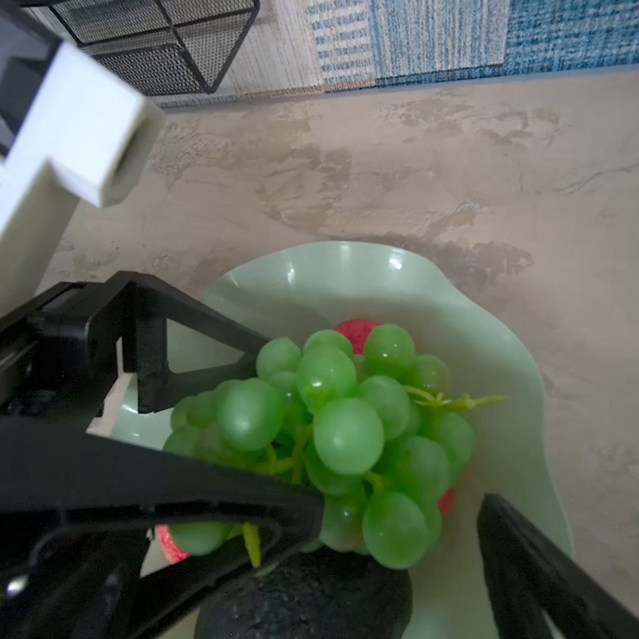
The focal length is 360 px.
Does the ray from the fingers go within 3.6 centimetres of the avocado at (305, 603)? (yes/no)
no
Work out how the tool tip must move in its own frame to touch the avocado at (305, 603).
0.1 centimetres left, then 5.1 centimetres down, then 0.7 centimetres forward
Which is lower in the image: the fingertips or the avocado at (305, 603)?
the avocado at (305, 603)
